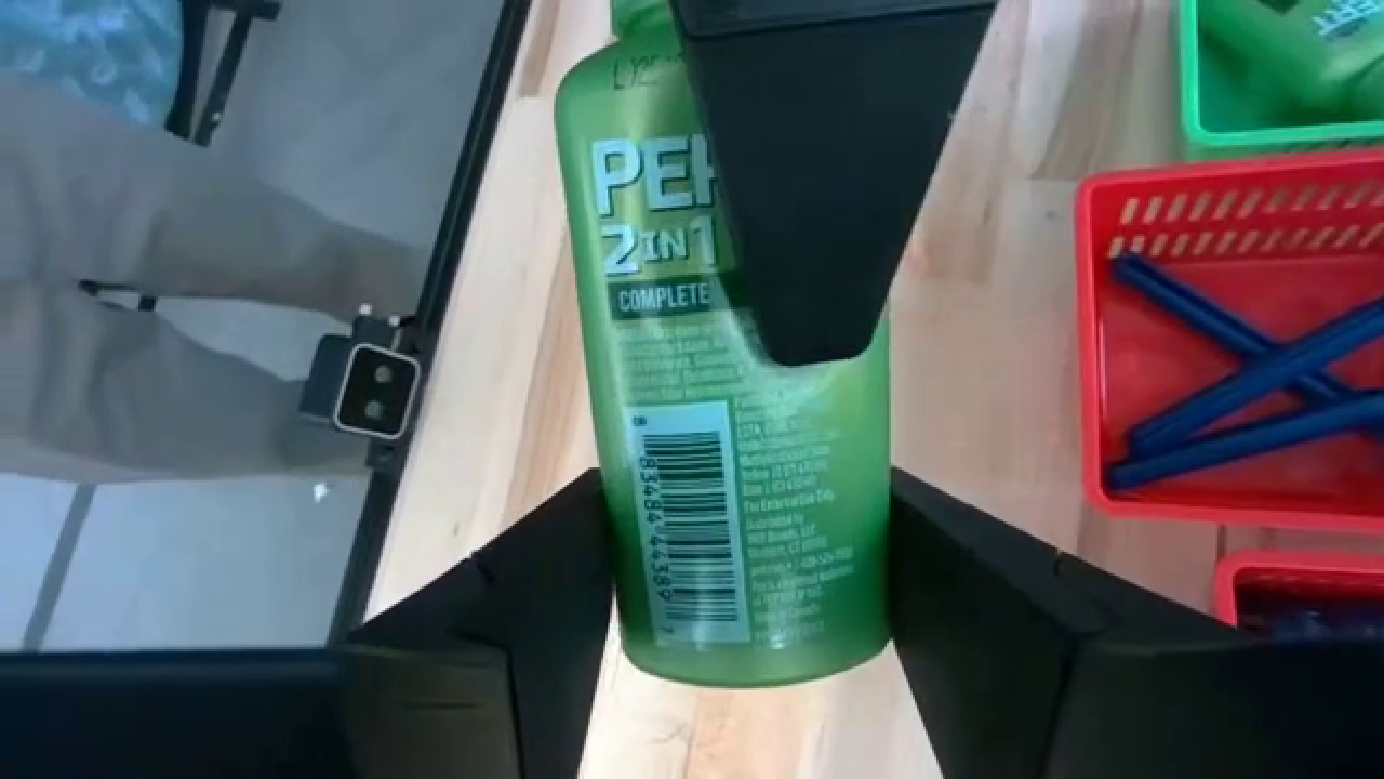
In reality, the barcode located at (680, 433) is 1.3cm wide.
In this image, the depth of the green bottle located at (742, 442) is roughly 8.6cm.
The longest visible dimension of the barcode located at (680, 433) is 3.1cm.
